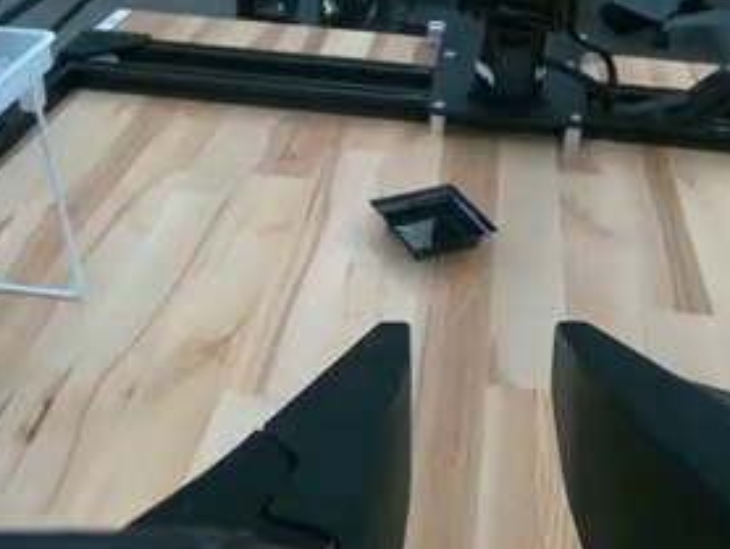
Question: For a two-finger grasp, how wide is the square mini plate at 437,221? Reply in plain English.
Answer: About 0.058 m.

